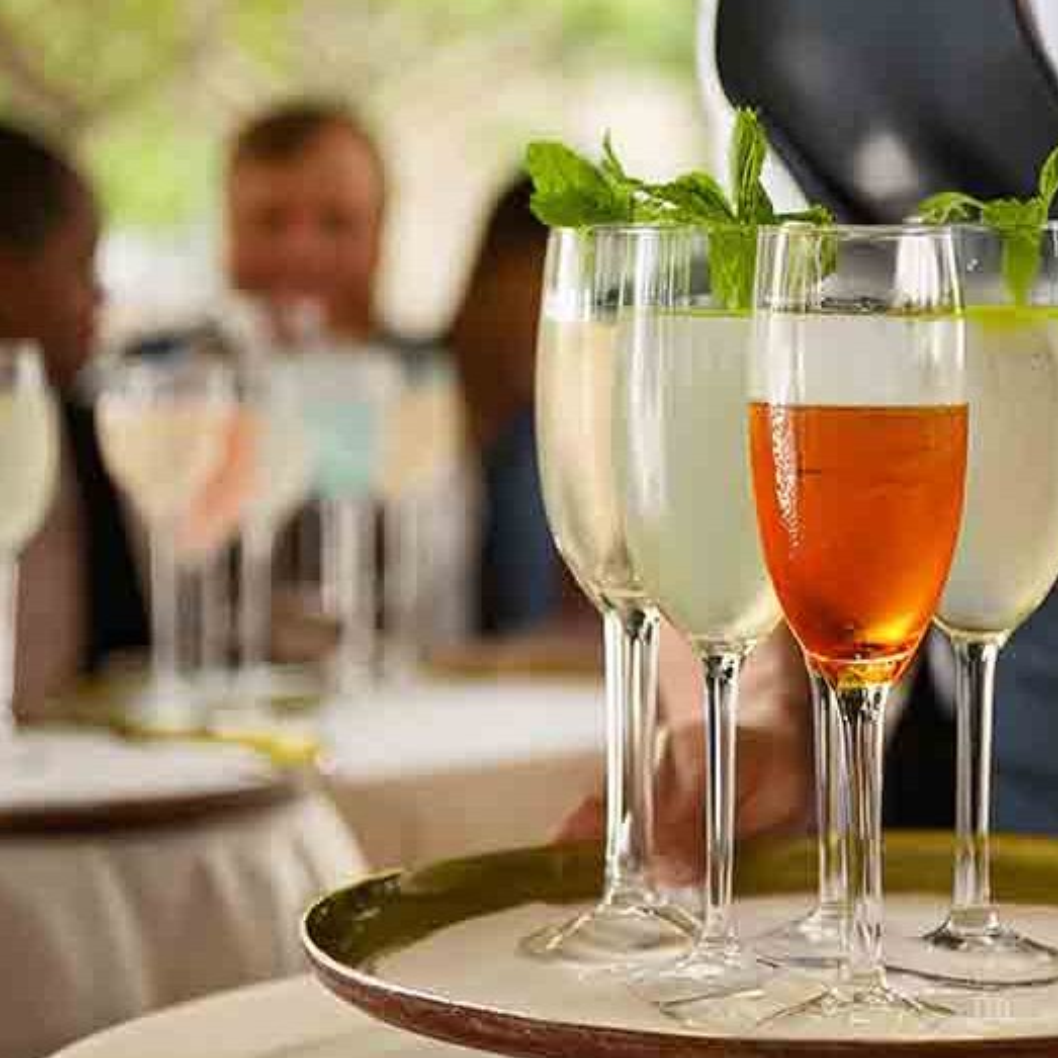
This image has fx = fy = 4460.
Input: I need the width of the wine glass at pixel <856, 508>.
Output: 6 cm
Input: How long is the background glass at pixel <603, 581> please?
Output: 23 cm
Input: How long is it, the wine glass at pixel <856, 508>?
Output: 23 cm
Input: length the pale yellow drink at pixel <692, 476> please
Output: 10 cm
